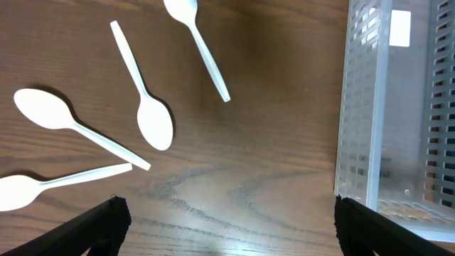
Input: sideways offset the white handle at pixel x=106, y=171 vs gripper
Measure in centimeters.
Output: 14.7 cm left
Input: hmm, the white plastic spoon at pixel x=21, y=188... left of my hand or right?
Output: left
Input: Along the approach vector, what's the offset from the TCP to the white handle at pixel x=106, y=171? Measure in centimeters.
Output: around 15.3 cm
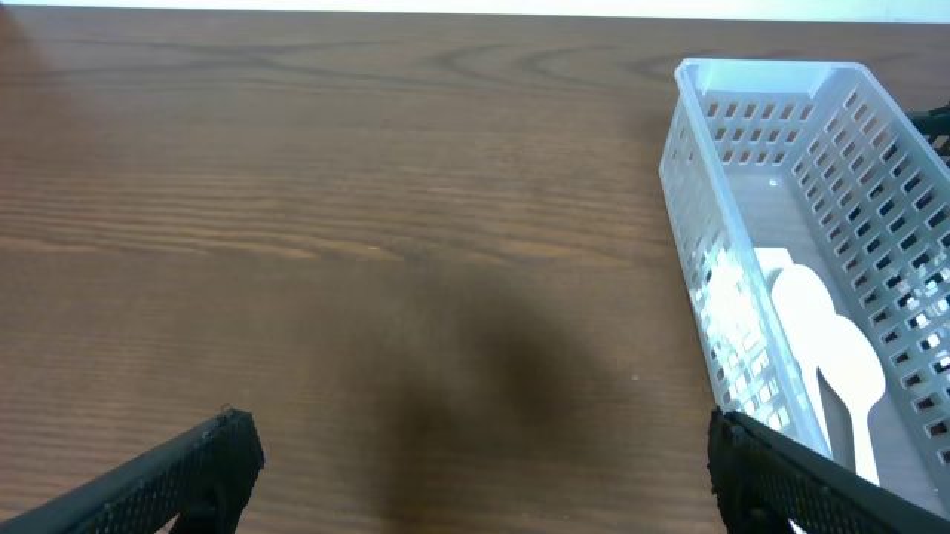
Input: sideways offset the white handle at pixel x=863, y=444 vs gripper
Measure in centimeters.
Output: 21.1 cm right
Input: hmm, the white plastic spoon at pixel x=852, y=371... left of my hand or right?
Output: right
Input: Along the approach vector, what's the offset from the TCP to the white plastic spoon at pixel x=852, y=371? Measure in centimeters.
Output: around 15.8 cm
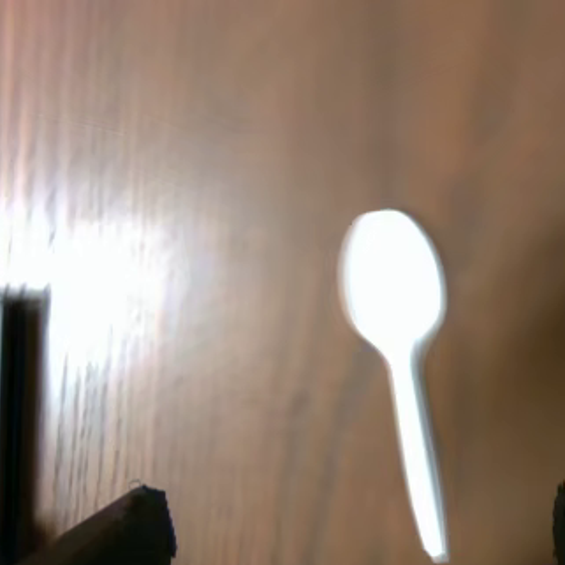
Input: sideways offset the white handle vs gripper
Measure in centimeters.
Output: 2.7 cm right
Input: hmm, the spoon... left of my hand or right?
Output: right
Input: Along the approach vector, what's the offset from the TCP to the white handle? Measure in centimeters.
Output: around 14.5 cm
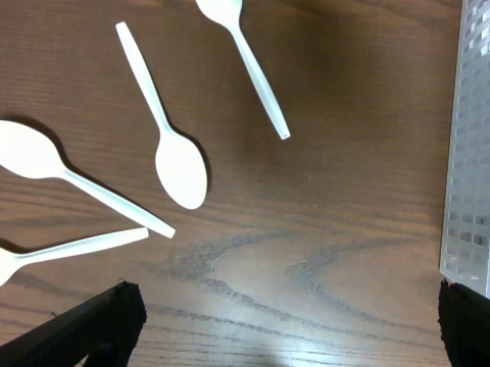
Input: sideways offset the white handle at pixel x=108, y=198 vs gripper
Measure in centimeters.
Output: 14.9 cm left
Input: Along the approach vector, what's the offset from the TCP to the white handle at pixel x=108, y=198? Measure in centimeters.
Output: around 17.0 cm
